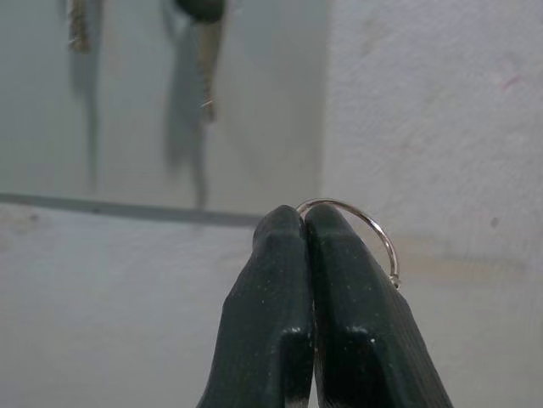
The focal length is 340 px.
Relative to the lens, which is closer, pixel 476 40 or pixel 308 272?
pixel 308 272

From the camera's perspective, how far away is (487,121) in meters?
0.174

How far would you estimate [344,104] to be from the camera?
0.181 meters

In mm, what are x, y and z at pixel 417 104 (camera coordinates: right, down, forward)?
(77, -49, 176)

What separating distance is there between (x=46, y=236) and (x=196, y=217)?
124 mm

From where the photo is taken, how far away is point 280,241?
0.242 ft

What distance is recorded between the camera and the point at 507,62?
0.163 m

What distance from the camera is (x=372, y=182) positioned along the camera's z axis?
0.195 m

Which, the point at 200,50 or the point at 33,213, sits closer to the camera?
the point at 200,50

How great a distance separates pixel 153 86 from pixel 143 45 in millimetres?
21

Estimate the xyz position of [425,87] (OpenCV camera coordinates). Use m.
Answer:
(0.079, -0.057, 0.173)

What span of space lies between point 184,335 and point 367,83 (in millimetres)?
222

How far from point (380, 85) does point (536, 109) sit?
7.6 centimetres

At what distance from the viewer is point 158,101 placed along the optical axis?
0.196 meters

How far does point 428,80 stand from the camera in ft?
0.561

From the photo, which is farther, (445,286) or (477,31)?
(445,286)

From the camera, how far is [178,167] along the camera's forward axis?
0.211 m

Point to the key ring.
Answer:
(368, 229)
